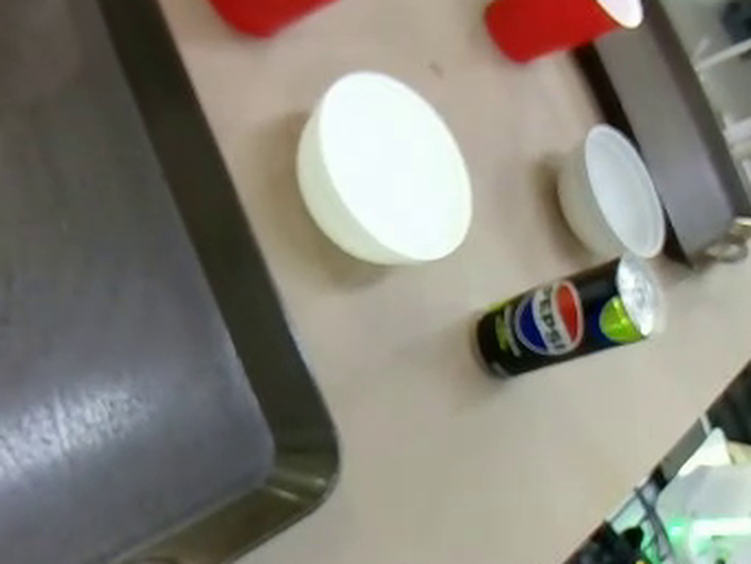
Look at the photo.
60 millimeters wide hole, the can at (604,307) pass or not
yes
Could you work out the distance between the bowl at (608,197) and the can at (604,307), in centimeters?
Looks like 21.9 centimeters.
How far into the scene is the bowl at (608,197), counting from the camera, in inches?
It's 24.1 inches away.
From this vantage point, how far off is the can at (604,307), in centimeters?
That's 43.0 centimeters.
